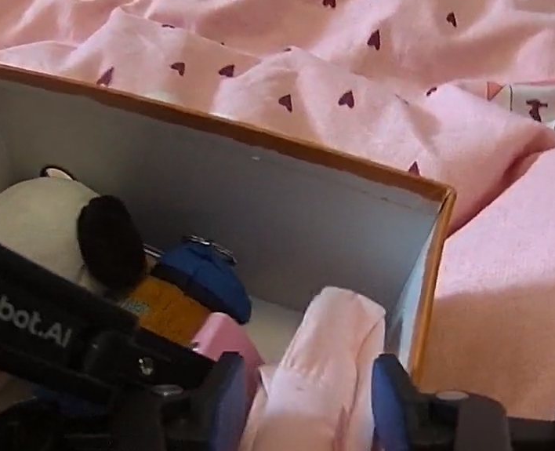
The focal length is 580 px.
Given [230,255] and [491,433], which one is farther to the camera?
[230,255]

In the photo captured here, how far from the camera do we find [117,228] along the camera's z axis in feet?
0.763

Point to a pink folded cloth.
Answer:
(312, 405)

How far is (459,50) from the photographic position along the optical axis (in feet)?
1.251

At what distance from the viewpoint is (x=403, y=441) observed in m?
0.095

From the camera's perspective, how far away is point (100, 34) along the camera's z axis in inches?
14.24

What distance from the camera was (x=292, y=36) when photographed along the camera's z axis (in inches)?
15.89

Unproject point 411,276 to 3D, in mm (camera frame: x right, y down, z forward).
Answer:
(54, 21, 234)

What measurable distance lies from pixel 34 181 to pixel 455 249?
0.198 m

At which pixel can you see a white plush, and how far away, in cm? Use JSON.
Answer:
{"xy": [31, 209], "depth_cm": 23.5}

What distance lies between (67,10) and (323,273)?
28.3 cm

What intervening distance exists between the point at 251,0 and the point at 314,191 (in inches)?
8.92

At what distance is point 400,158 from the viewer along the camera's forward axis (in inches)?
12.20

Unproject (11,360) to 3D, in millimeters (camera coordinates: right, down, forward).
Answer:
(-49, 24, 98)

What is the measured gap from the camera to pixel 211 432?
0.309 feet

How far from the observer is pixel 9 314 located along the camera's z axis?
0.319 feet

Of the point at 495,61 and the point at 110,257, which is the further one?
the point at 495,61

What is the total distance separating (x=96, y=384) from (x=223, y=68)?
0.294 metres

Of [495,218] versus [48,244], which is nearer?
[48,244]
